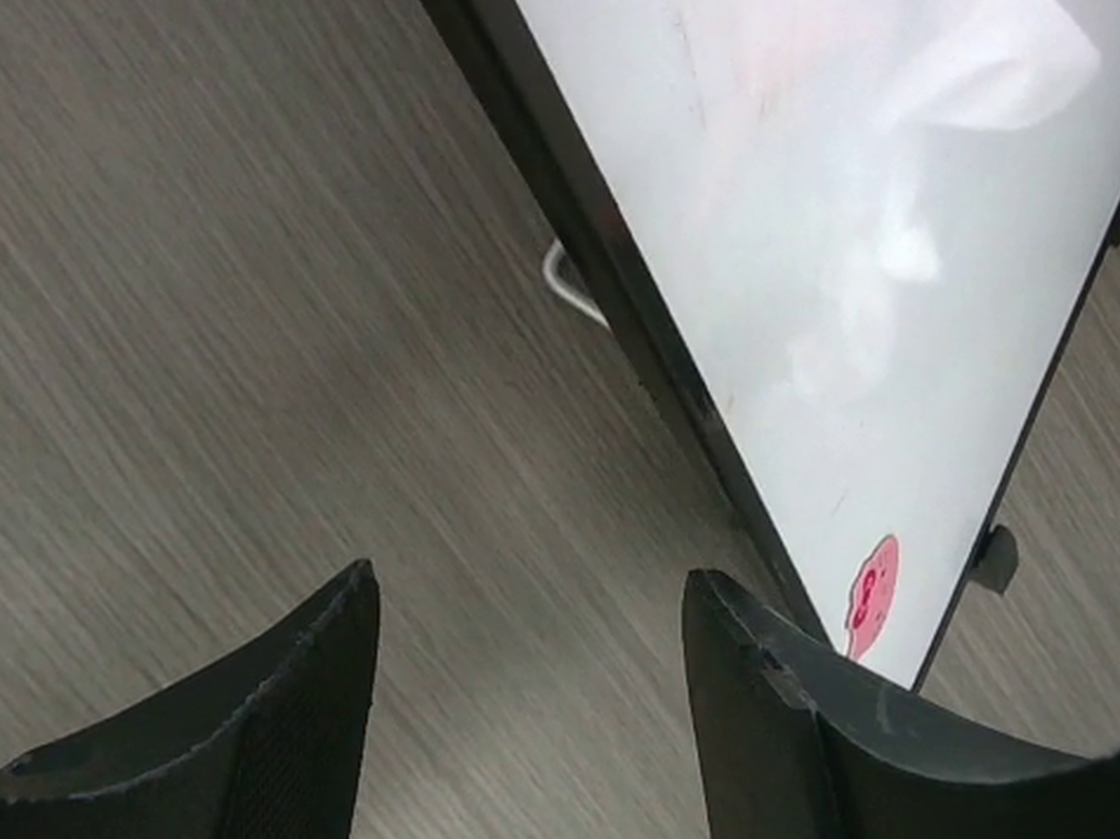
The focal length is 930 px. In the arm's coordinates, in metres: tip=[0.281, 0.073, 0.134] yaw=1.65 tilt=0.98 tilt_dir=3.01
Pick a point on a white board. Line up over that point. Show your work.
White board: at (864, 123)
Where the gripper would land: (411, 574)
Error right in the picture ≈ 0.041 m
Error up in the picture ≈ 0.071 m
Picture right, in the arm's axes = (cos(yaw), sin(yaw)) = (cos(1.65), sin(1.65)) = (-0.079, 0.997)
Picture up, in the arm's axes = (-sin(yaw), cos(yaw)) = (-0.997, -0.079)
Move = error right · picture right + error up · picture up = 0.041 · (-0.079, 0.997) + 0.071 · (-0.997, -0.079) = (-0.074, 0.035) m
Target = tip + move = (0.281, 0.073) + (-0.074, 0.035) = (0.207, 0.108) m
Distance to move = √((-0.074)² + 0.035²) = 0.082 m
Lined up before moving (within 0.02 m)? 0.082 ≥ 0.02, so no
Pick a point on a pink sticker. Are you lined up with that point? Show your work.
Pink sticker: at (873, 592)
Where the gripper would land: (411, 574)
Error right in the picture ≈ 0.084 m
Error up in the picture ≈ -0.002 m
Picture right, in the arm's axes = (cos(yaw), sin(yaw)) = (cos(1.65), sin(1.65)) = (-0.079, 0.997)
Picture up, in the arm's axes = (-sin(yaw), cos(yaw)) = (-0.997, -0.079)
Move = error right · picture right + error up · picture up = 0.084 · (-0.079, 0.997) + (-0.002) · (-0.997, -0.079) = (-0.005, 0.084) m
Target = tip + move = (0.281, 0.073) + (-0.005, 0.084) = (0.276, 0.157) m
Distance to move = √((-0.005)² + 0.084²) = 0.084 m
Lined up (within 0.02 m)? 0.084 ≥ 0.02, so no
